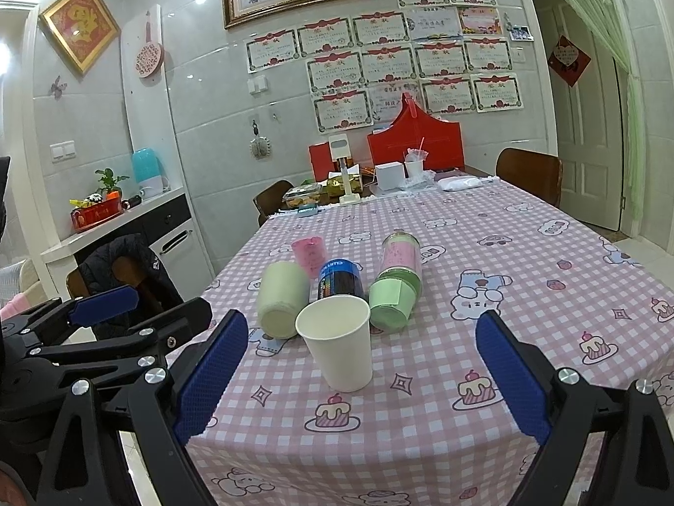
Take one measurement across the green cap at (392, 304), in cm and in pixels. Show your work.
Physical size ≈ 6.8 cm
Edges: (392, 278), (392, 331)
Size in pixels = 331 - 278 = 53 px
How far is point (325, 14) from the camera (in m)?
1.255
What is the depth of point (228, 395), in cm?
29.6
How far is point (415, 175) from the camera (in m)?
1.132
